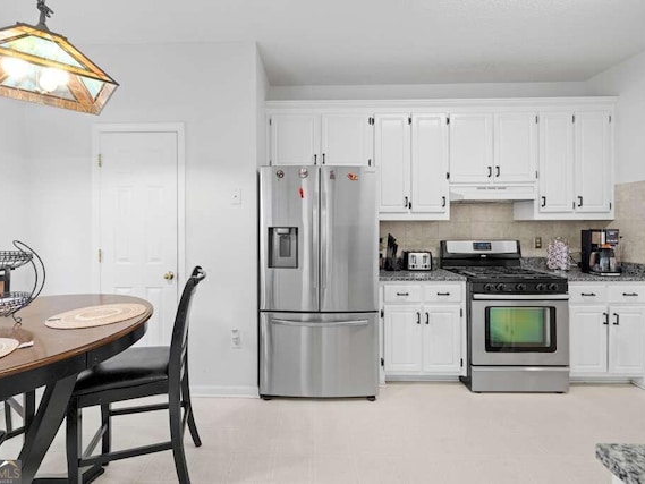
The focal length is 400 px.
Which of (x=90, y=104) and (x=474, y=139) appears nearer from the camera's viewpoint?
(x=90, y=104)

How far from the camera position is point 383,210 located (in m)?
3.64

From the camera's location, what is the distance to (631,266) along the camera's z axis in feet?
11.4

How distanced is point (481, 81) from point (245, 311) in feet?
10.3

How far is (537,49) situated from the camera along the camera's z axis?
3285 millimetres

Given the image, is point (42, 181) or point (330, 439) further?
point (42, 181)

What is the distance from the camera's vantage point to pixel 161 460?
87.9 inches

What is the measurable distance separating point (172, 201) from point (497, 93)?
3256mm

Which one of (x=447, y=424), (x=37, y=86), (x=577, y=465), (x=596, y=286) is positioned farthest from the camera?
(x=596, y=286)

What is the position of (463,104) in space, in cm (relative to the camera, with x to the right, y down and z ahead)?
(127, -124, 364)

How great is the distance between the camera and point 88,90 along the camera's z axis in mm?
1952

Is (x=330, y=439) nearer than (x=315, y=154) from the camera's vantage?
Yes

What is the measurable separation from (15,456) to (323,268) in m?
2.20

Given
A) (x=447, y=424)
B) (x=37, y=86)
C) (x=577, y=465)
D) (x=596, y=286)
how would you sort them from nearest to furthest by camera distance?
1. (x=37, y=86)
2. (x=577, y=465)
3. (x=447, y=424)
4. (x=596, y=286)

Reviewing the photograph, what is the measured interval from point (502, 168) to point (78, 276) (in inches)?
148

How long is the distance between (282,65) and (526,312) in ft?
9.64

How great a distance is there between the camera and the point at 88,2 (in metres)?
2.55

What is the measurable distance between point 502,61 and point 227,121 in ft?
7.98

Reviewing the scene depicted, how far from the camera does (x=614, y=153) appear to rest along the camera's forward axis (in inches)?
142

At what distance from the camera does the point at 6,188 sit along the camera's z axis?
292cm

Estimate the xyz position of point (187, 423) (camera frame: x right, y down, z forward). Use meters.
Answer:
(-0.82, 1.10, 2.40)

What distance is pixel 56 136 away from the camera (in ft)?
10.2

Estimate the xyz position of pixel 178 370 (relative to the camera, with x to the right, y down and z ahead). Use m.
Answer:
(-0.69, 0.62, 1.89)
